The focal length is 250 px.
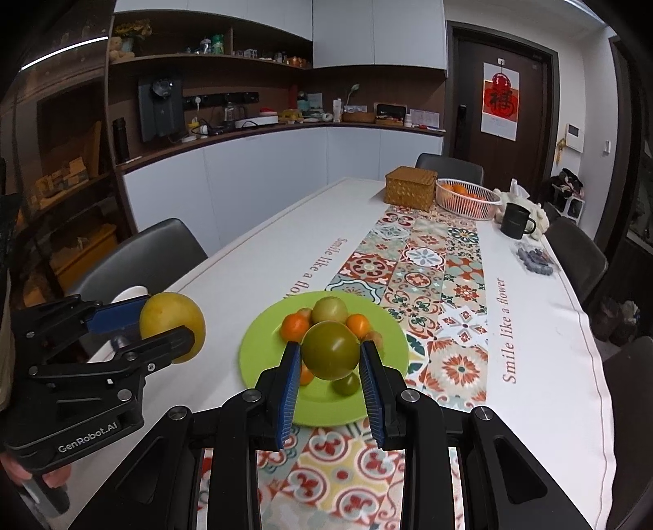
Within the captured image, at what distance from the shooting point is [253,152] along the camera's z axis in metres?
1.177

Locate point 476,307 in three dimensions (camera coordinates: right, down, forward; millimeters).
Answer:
(263, 49, 400)

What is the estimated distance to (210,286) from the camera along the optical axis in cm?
45.7

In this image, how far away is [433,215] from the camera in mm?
744

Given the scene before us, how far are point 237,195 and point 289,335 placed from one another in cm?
108.6

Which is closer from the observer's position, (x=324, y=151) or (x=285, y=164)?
(x=285, y=164)

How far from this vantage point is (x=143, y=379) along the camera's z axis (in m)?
0.092

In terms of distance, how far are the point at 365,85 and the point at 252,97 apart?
3.054ft

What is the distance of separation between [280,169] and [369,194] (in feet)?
2.538

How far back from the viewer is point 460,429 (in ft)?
0.201

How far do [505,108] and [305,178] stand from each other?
1839 mm

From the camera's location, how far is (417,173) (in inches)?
32.57

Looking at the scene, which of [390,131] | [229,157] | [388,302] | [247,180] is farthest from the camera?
[390,131]

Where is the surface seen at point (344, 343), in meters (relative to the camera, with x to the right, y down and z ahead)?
(0.007, 0.029, 0.114)

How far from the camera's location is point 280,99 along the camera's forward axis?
1.725m

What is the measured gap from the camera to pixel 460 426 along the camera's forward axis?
62mm

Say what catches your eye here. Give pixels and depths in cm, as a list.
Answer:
- plate [261,351]: 32.2 cm
- round green fruit [331,350]: 11.2 cm

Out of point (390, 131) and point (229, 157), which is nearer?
point (229, 157)
